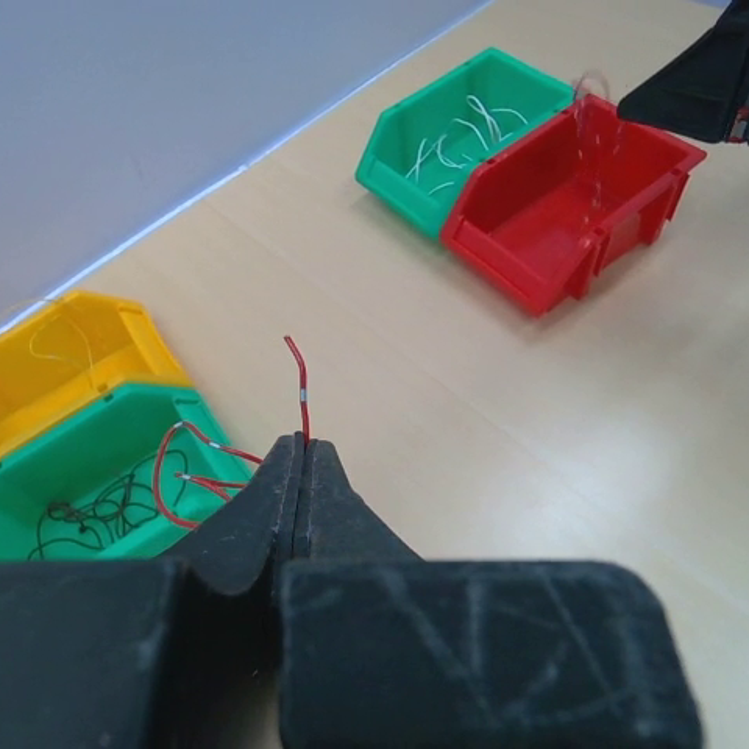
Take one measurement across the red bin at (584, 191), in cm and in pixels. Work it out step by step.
Actual size ≈ 12.9 cm
Edges: (526, 136), (620, 257)
Size in pixels = sqrt((620 - 526)^2 + (257 - 136)^2) = 153 px
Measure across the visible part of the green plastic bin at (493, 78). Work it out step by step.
Actual size ≈ 18.5 cm
Edges: (384, 199), (522, 62)
Size in pixels = sqrt((522 - 384)^2 + (199 - 62)^2) = 194 px
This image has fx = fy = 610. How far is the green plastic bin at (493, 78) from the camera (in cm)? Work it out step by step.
Distance from the camera = focal length * actual size / size in pixels = 610 * 18.5 / 194 = 58.2 cm
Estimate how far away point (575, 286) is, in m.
0.494
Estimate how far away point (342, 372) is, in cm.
51.4
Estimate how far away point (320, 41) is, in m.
0.667
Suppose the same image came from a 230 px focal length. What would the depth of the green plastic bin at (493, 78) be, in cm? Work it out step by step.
Distance from the camera = focal length * actual size / size in pixels = 230 * 18.5 / 194 = 21.9 cm
